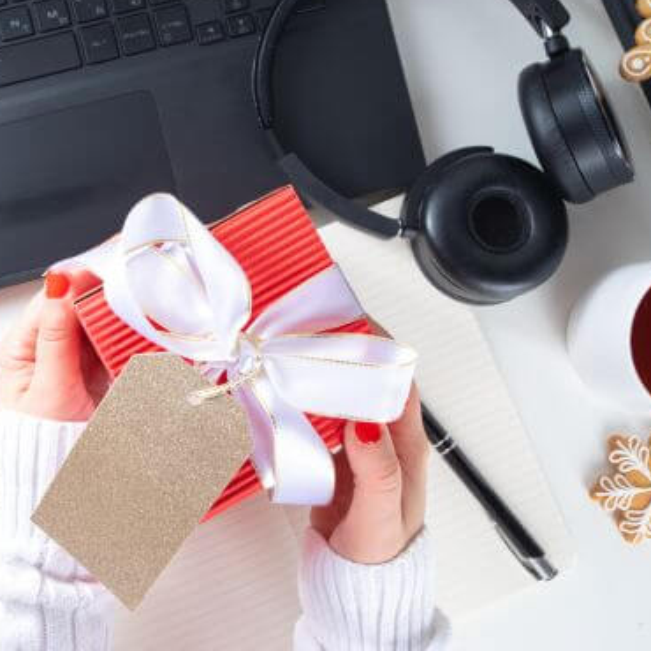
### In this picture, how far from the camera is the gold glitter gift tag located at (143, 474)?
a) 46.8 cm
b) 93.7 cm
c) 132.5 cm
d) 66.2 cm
a

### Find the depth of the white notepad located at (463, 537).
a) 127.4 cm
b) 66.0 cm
b

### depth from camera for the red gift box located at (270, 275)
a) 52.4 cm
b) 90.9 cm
a

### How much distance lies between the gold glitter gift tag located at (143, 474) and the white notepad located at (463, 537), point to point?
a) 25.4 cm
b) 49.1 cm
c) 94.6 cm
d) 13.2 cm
a

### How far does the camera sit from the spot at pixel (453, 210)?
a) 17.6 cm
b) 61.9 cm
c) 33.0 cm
b

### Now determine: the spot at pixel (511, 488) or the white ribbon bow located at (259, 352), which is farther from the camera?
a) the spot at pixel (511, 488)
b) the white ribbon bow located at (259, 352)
a

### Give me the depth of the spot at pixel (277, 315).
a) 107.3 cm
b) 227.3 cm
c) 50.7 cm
c

